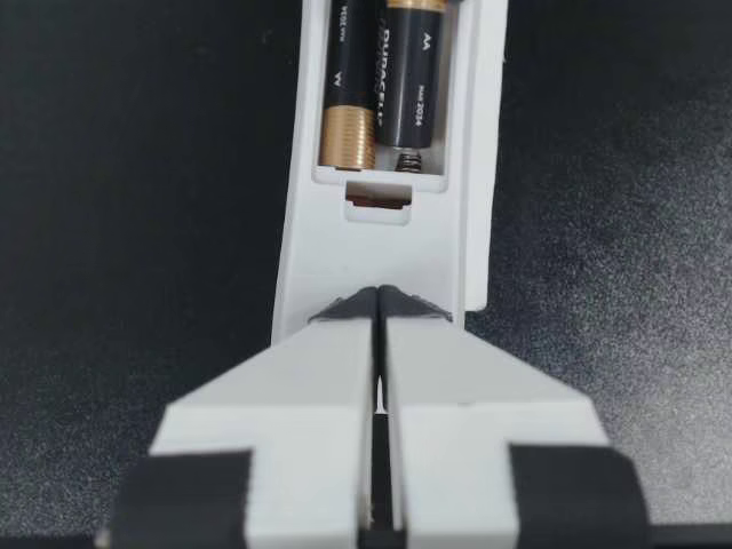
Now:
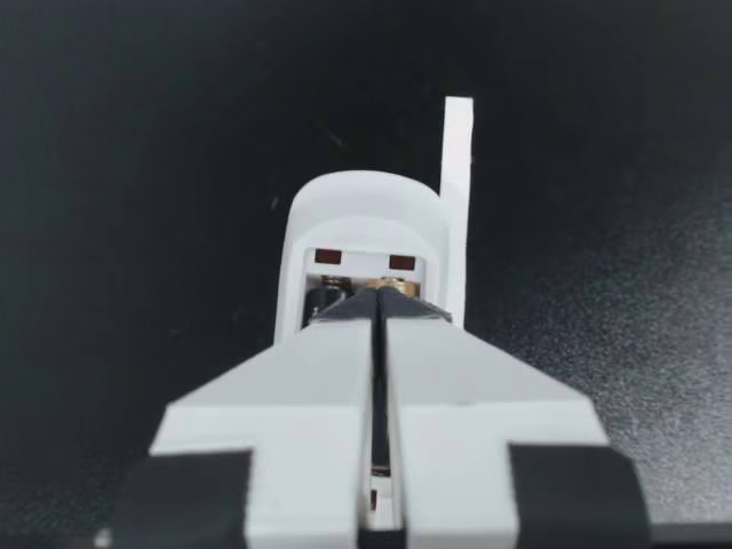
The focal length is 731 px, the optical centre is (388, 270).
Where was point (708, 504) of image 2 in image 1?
out of view
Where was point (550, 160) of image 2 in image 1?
out of view
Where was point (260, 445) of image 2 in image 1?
on the gripper
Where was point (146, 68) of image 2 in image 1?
out of view
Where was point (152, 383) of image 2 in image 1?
[177, 97]
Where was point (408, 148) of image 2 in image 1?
out of view
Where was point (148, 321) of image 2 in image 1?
[170, 34]
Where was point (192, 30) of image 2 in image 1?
out of view
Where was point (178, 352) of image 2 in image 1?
[204, 66]
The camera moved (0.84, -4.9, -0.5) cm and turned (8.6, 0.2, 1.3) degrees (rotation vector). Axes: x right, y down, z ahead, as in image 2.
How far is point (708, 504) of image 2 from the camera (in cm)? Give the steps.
Same point in image 1: out of view, so can't triangulate
Estimated depth ≈ 20.9 cm
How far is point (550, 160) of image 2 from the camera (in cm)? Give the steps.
Same point in image 1: out of view, so can't triangulate
Estimated depth ≈ 23.4 cm
